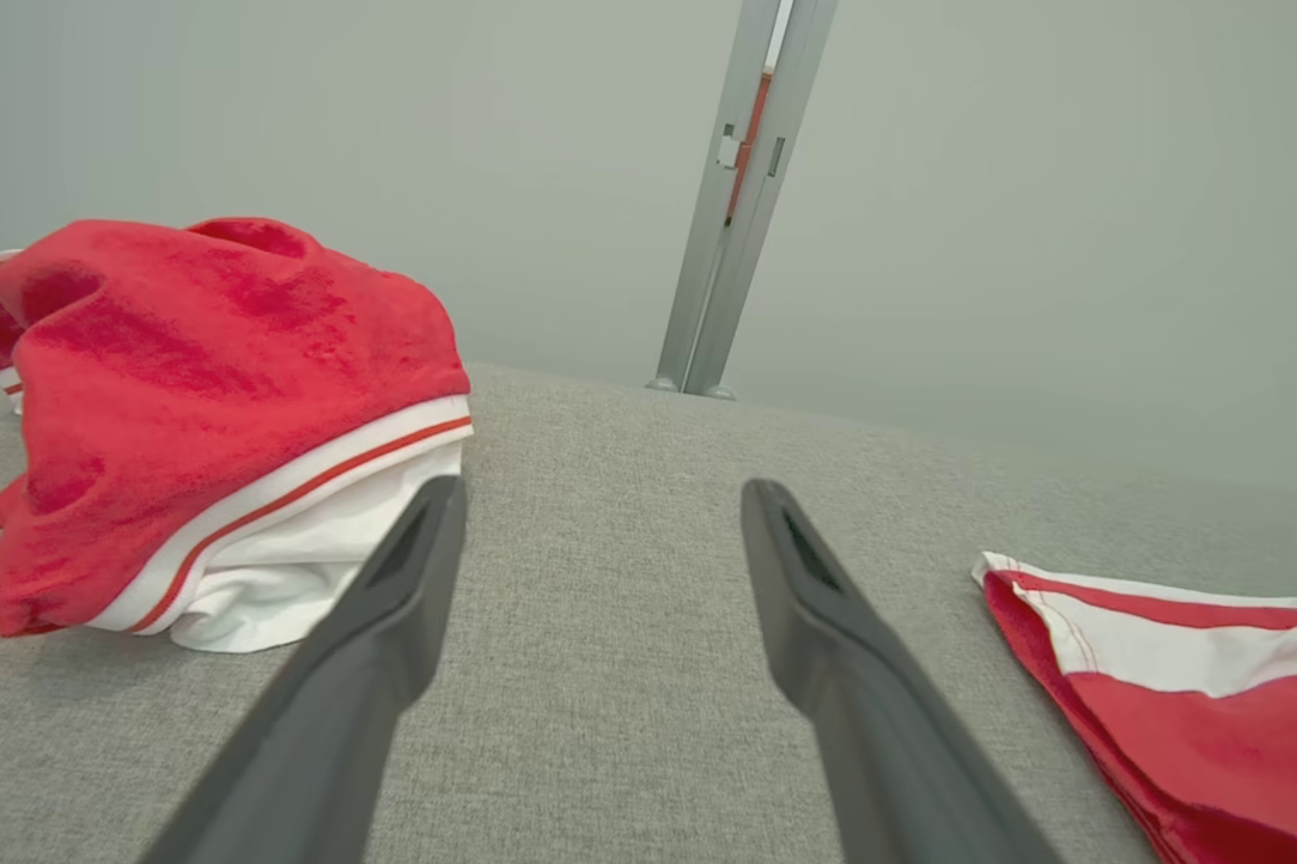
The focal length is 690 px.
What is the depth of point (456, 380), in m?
0.28
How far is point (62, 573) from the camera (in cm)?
18.5
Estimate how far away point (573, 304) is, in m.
0.72
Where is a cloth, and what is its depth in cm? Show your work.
Position in the image: (228, 363)
Edges: (25, 438), (471, 429)
Span in pixels = sqrt((471 - 25)**2 + (438 - 429)**2) = 446 px
Physical span ~ 14.3 cm
Depth = focal length * physical span / span in pixels = 690 * 14.3 / 446 = 22.1 cm
